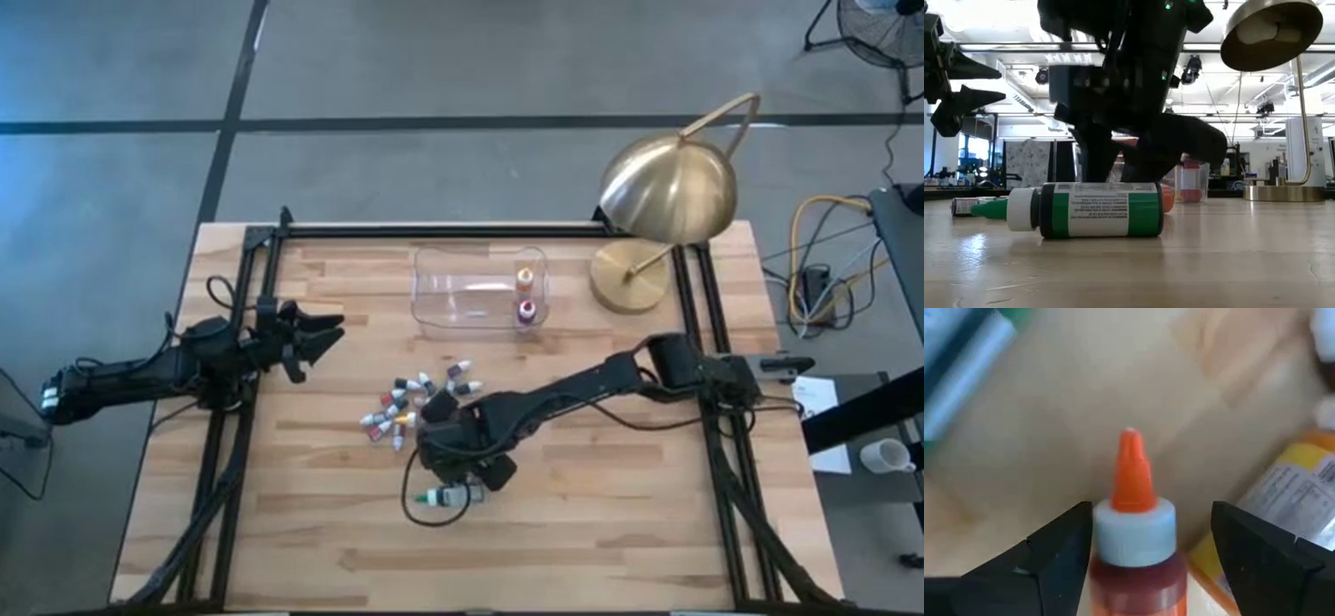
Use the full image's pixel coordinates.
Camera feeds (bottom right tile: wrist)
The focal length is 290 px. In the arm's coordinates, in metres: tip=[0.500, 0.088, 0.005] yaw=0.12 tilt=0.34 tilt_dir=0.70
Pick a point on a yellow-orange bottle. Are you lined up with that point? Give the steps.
Yellow-orange bottle: pixel (1321, 487)
Where the gripper would land: (1159, 518)
Offset right in the image ≈ 0.055 m
Offset up in the image ≈ 0.013 m
Image right, in the arm's axes = (cos(yaw), sin(yaw)) = (cos(0.12), sin(0.12)) = (0.993, 0.120)
Image up, in the arm's axes = (-sin(yaw), cos(yaw)) = (-0.120, 0.993)
Move = offset right × image right + offset up × image up = 0.055 × (0.993, 0.120) + 0.013 × (-0.120, 0.993) = (0.053, 0.020) m
Goal = tip + move = (0.500, 0.088) + (0.053, 0.020) = (0.553, 0.108) m
Distance to move = √(0.053² + 0.020²) = 0.057 m
Lined up (within 0.02 m)? 0.057 ≥ 0.02, so no
